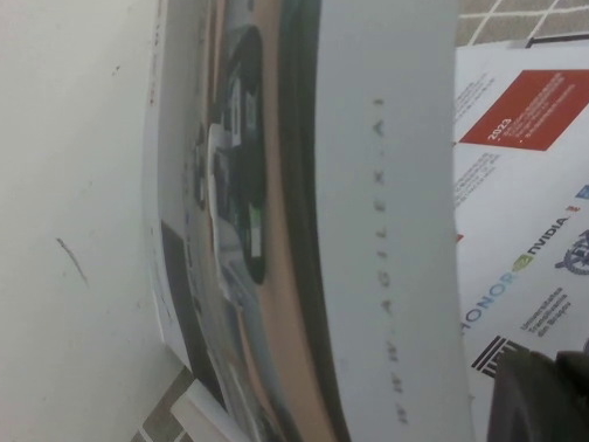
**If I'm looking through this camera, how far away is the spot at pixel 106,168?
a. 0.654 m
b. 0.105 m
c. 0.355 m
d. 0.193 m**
c

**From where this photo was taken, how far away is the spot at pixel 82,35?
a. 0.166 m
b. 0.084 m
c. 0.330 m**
c

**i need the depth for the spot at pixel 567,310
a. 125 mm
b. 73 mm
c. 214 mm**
c

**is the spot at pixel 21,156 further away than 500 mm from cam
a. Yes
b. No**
b

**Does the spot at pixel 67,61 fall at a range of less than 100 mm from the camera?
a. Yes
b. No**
b

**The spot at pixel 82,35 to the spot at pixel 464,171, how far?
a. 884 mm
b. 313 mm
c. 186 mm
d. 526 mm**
c

